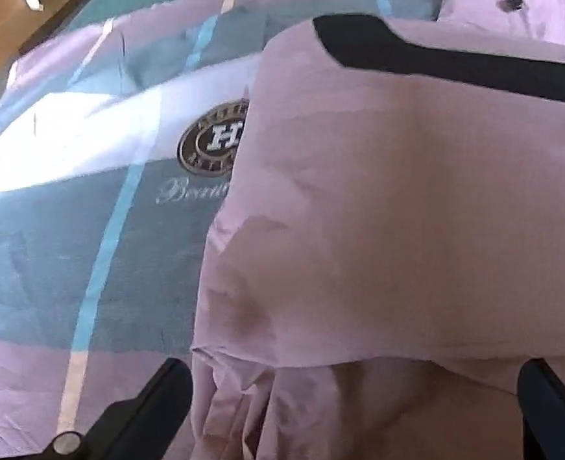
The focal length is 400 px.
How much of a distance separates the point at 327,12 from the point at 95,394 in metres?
0.41

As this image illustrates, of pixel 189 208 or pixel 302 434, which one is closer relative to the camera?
pixel 302 434

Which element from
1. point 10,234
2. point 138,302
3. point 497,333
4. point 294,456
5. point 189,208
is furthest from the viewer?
point 10,234

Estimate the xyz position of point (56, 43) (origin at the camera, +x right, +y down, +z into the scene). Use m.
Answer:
(-0.377, -0.296, 0.516)

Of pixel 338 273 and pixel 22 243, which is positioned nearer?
pixel 338 273

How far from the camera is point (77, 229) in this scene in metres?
0.28

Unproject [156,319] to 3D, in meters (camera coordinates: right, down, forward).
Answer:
(-0.074, 0.050, 0.219)

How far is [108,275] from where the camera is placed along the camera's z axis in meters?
0.24

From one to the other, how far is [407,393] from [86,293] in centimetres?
20.6

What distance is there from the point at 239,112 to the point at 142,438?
26.9 centimetres

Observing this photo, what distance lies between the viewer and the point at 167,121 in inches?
12.53

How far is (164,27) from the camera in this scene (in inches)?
17.85

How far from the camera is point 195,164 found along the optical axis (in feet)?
0.93

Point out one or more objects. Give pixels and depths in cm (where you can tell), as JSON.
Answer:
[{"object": "round crest", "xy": [217, 140], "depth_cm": 29.5}, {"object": "black band", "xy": [547, 80]}, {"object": "bed", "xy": [28, 249], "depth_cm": 27.9}, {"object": "large pink coat", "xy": [482, 236], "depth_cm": 10.7}]

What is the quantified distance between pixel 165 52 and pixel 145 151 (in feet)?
0.50

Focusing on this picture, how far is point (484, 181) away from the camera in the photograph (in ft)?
0.37

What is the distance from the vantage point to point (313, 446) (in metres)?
0.13

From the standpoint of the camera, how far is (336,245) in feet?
0.39
